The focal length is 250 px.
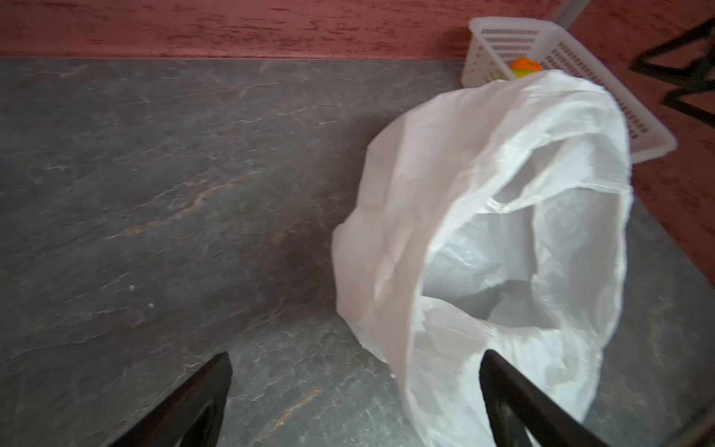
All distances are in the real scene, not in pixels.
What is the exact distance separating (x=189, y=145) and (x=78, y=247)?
169 mm

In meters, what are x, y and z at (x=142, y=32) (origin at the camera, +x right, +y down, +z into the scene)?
(-0.350, -0.292, 0.413)

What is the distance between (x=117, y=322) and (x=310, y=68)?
1.537 feet

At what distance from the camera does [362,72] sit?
0.52 m

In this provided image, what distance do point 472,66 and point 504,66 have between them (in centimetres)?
10.0

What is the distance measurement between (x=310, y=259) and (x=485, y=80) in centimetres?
46.8

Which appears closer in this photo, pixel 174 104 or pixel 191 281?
pixel 191 281

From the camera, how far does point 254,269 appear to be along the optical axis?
30.4cm

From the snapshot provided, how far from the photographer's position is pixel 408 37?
0.56m

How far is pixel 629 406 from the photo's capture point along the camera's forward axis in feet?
1.06

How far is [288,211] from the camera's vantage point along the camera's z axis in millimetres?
347

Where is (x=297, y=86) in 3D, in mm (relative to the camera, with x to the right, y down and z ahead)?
(-105, -230, 460)

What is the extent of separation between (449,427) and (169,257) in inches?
12.40

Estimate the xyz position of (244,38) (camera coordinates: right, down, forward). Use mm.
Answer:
(-203, -316, 463)

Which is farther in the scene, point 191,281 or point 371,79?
point 371,79

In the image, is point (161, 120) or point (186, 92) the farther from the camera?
point (186, 92)

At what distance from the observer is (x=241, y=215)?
13.03 inches

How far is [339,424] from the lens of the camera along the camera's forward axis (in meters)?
0.25

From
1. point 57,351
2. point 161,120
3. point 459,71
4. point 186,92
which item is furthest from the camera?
point 459,71

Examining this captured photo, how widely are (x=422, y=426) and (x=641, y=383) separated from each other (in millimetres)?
413

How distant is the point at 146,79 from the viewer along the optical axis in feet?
1.31

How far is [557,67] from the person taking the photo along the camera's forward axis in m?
0.56

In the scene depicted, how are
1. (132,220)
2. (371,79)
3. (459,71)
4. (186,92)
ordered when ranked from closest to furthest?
(132,220)
(186,92)
(371,79)
(459,71)
